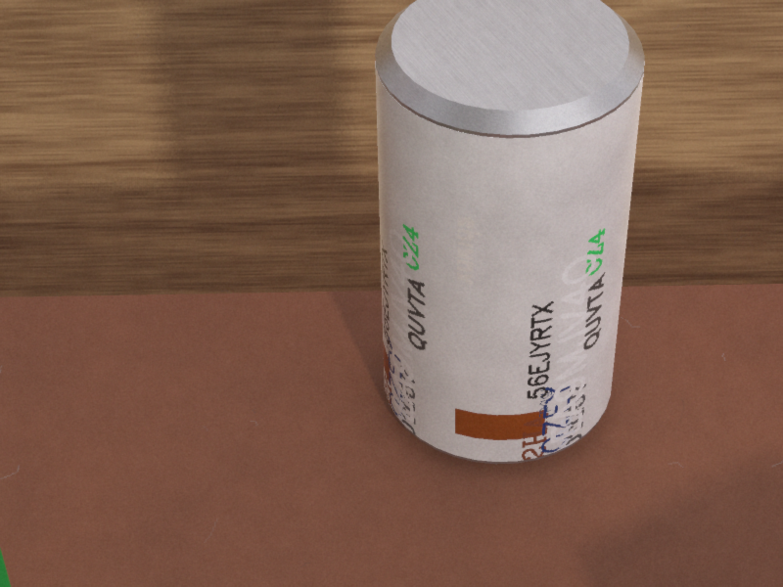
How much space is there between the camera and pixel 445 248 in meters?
0.42

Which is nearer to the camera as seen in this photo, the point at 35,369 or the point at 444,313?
the point at 444,313

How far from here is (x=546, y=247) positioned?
414mm

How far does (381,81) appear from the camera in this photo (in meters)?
0.41

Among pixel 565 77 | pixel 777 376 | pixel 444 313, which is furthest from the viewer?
pixel 777 376

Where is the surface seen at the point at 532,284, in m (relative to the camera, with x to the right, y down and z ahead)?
(0.035, -0.002, 0.422)

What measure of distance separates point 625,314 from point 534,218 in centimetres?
11.8

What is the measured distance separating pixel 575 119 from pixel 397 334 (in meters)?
0.09

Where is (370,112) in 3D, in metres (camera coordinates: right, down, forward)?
(-0.010, -0.086, 0.798)

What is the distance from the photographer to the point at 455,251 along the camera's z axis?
418mm

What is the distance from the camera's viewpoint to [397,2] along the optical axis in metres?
0.76

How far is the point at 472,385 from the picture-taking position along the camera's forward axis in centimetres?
44.7

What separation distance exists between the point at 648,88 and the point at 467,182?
0.41 m

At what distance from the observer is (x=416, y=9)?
0.42m

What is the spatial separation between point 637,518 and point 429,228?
10.4 cm

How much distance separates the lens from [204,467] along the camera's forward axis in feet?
1.55

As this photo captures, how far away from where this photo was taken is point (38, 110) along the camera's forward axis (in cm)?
79.5

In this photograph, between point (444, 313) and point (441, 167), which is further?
point (444, 313)

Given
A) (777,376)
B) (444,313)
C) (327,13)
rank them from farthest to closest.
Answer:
(327,13) → (777,376) → (444,313)

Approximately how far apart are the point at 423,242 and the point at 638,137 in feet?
1.33

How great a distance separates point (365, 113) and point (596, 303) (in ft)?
1.23

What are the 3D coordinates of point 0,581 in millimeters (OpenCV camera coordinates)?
(-74, 55, 320)
